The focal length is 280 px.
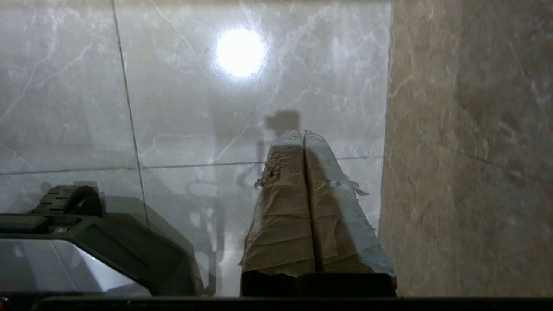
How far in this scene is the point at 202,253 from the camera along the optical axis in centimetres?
69.9

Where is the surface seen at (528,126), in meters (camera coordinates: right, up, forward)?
(0.275, 0.033, 0.305)

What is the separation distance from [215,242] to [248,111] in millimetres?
334

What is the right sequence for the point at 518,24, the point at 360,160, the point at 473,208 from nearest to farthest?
the point at 518,24, the point at 473,208, the point at 360,160

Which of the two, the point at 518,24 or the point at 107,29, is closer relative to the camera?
the point at 518,24

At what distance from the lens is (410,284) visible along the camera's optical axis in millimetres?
584

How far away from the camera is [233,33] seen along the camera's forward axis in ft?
1.89

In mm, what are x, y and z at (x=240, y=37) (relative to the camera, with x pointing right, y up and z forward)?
(-79, 247, 578)

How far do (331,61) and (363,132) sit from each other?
0.18 m

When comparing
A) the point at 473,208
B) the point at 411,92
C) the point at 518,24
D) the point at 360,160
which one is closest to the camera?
the point at 518,24

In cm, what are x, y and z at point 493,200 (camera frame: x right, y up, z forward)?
(27.7, -5.7, 35.8)

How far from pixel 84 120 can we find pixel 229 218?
1.262 ft

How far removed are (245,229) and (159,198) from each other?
0.708 ft

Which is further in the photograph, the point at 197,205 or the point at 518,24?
the point at 197,205

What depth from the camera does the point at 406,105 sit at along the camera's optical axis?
0.55m

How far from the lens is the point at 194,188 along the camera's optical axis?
65.2cm

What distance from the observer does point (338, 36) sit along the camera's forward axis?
0.59 metres

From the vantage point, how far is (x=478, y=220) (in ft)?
1.26

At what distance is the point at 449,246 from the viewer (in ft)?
1.49

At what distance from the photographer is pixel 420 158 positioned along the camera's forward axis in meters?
0.52

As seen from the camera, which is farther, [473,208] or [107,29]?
[107,29]

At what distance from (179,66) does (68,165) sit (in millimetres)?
334

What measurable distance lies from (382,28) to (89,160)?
27.72 inches
